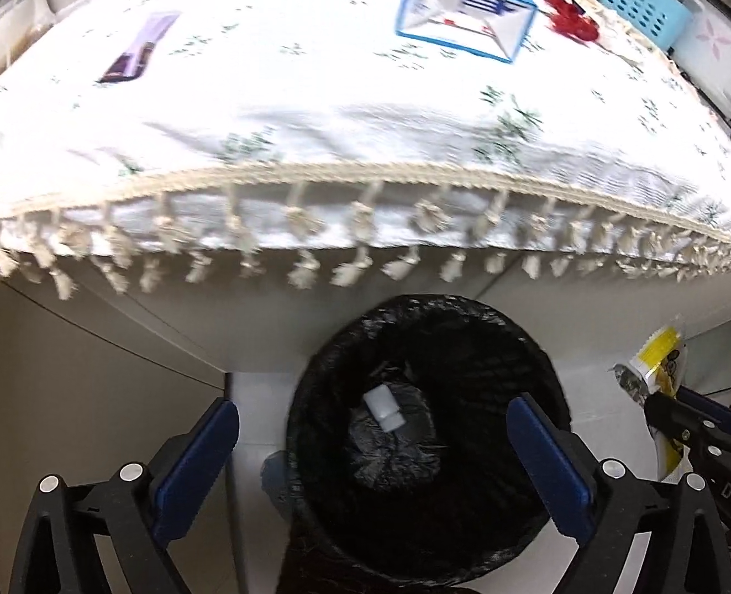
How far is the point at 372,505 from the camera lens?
388 mm

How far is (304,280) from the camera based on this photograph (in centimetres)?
19.6

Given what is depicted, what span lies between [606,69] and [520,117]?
0.585ft

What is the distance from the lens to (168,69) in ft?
0.386

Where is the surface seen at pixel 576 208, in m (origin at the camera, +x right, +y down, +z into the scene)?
(0.117, -0.050, 0.159)

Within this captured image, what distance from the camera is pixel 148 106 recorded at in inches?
4.20

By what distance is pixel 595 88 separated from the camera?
15.2 centimetres

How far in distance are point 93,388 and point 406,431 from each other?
0.445m

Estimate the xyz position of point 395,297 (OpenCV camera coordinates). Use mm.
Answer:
(28, 0, 317)

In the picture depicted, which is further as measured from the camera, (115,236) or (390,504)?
(390,504)

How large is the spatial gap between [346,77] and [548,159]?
9.5cm

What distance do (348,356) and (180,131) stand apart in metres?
0.233

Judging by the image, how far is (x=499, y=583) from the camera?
0.710m

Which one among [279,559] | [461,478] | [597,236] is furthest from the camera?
[279,559]

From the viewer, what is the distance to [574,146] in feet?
0.404

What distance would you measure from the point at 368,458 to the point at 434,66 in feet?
1.645

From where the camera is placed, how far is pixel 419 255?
0.204 m

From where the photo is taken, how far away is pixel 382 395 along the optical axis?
49.2 cm

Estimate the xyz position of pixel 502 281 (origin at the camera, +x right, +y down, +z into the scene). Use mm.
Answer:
(140, -17, 330)

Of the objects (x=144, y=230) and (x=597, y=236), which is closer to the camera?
(x=144, y=230)

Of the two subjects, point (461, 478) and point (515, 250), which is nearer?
point (515, 250)

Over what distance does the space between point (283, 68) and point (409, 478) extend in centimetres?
52.7

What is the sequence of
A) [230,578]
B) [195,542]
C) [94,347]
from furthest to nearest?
[230,578] → [195,542] → [94,347]
